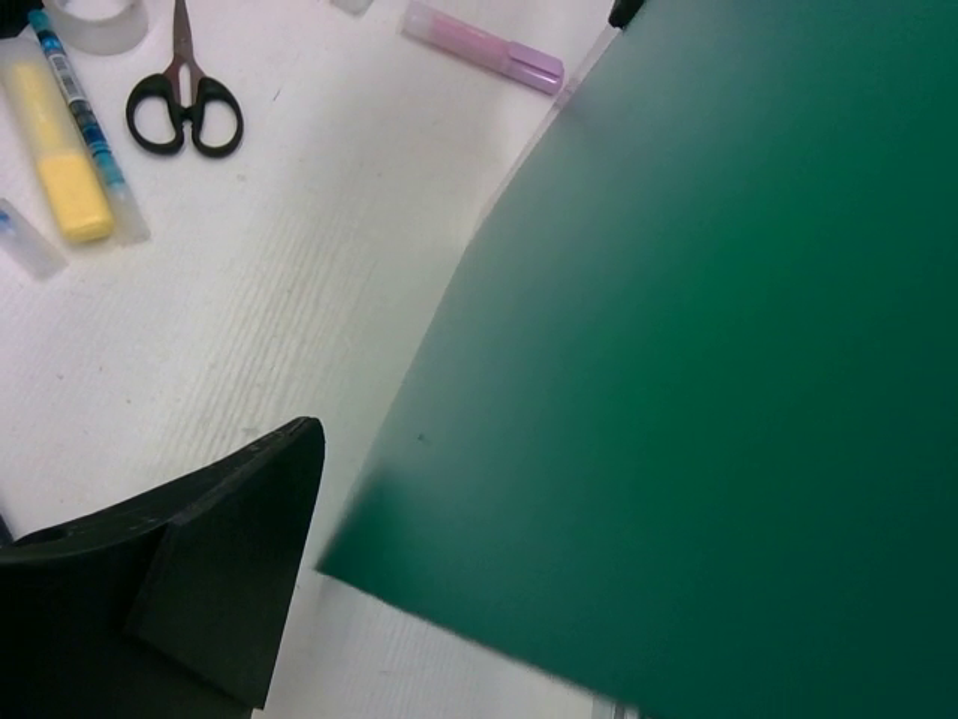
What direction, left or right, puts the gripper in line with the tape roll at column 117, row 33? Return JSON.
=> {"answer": "left"}
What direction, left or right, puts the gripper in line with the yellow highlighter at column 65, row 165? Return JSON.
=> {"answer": "left"}
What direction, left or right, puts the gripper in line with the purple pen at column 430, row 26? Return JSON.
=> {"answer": "left"}
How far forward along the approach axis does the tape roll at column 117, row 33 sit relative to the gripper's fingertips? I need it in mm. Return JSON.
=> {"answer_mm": 260}
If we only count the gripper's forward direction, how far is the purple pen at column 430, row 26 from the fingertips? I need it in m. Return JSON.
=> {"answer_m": 0.342}
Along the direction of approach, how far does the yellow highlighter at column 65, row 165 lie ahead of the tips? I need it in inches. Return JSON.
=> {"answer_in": 6.7}
